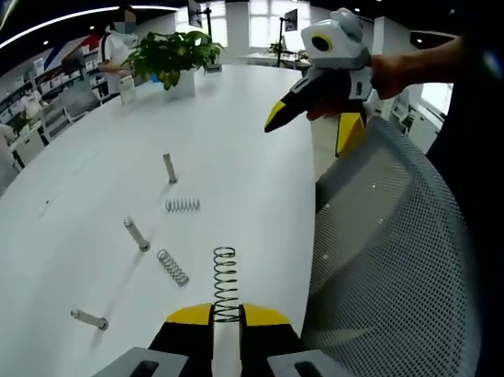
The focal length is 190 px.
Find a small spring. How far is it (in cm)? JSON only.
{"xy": [183, 205], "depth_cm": 29.6}
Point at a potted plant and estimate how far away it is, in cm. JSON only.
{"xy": [173, 56], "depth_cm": 51.4}
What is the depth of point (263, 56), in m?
2.513
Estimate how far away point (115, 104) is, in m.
0.825
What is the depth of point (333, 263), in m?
0.263
